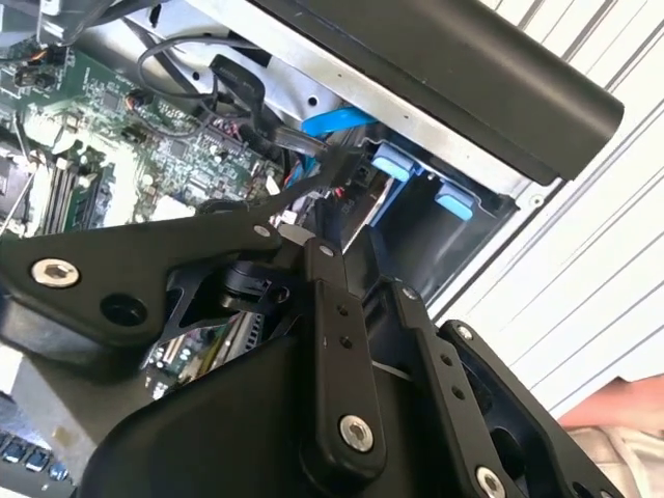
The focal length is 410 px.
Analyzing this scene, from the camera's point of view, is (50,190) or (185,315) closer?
(185,315)

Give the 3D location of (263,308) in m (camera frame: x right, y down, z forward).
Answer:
(-0.018, 0.016, 0.110)

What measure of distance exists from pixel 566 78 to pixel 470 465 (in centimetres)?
13.7

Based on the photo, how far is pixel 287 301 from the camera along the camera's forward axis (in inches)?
4.30

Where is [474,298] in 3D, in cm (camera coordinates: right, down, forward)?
(13.2, 4.7, 37.5)

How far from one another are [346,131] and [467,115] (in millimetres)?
49

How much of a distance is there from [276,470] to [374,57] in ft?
0.426

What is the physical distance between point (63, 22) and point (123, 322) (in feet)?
0.504

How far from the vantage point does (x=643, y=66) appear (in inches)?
10.58

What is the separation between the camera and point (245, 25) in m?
0.142

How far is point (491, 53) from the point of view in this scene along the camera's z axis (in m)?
0.140

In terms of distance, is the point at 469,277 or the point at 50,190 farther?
the point at 50,190

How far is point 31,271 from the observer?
66 millimetres

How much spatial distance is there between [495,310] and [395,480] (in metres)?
0.343

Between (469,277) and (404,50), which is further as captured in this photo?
(469,277)

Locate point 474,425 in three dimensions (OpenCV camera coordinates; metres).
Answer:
(0.027, 0.034, 0.077)

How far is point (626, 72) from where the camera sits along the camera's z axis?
27.2 cm

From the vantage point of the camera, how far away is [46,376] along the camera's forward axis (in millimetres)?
64

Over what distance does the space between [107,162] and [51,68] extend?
7.7cm

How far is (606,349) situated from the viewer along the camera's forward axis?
0.386 metres

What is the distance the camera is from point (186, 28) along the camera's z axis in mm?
210

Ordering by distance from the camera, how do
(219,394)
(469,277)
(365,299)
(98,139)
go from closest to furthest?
(219,394) < (365,299) < (469,277) < (98,139)

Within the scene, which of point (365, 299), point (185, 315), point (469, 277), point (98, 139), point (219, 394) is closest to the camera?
point (219, 394)
